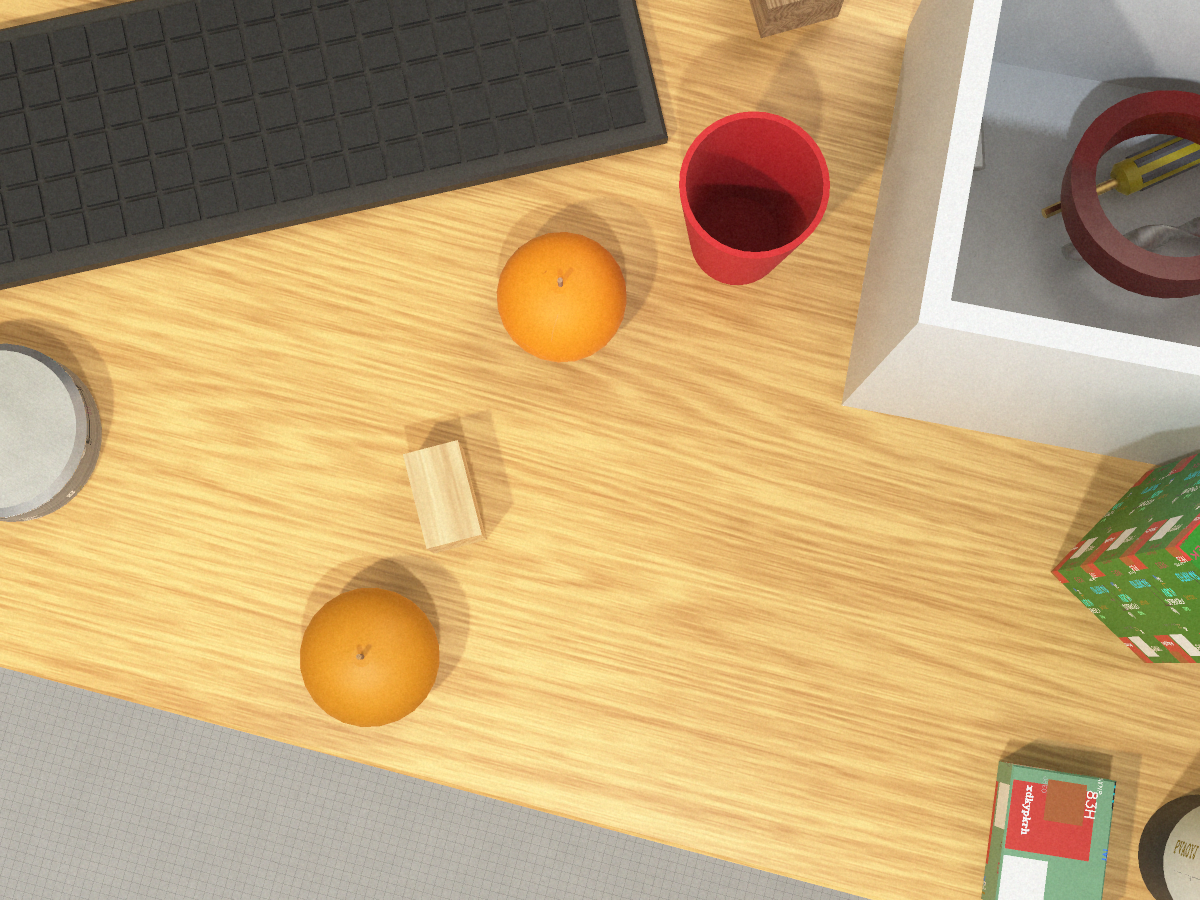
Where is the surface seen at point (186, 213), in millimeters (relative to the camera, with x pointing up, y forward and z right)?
(118, 899, -206)

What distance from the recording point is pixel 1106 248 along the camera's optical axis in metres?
0.86

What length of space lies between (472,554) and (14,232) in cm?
27.9

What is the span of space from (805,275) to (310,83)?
0.880 ft

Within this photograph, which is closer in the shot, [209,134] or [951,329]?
[951,329]

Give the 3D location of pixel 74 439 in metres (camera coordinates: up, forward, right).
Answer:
(0.005, 0.867, -0.253)

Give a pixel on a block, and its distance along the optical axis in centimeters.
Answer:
[444, 497], 86.2 centimeters

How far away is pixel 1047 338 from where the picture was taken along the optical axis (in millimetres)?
685

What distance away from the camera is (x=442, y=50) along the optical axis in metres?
0.91

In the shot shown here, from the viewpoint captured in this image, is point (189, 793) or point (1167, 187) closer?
point (1167, 187)

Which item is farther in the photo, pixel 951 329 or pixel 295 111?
pixel 295 111

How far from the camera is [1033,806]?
85.0cm

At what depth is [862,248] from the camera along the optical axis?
91.4 cm

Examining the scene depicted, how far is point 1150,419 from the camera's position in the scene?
78.8cm

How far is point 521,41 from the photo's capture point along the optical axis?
91.2 cm

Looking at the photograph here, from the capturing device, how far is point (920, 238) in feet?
2.38

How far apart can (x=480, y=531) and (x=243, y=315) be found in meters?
0.17

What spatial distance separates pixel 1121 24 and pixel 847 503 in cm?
26.2
